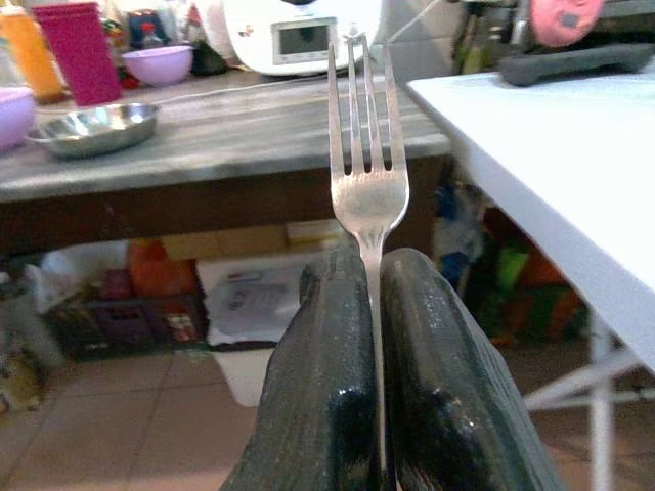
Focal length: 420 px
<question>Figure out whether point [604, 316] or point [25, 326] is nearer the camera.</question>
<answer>Point [604, 316].</answer>
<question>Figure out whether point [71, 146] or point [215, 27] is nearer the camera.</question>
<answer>Point [71, 146].</answer>
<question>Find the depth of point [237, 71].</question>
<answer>953 millimetres.</answer>
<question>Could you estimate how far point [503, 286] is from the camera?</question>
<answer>958 millimetres.</answer>
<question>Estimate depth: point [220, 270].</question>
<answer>1037 millimetres.</answer>
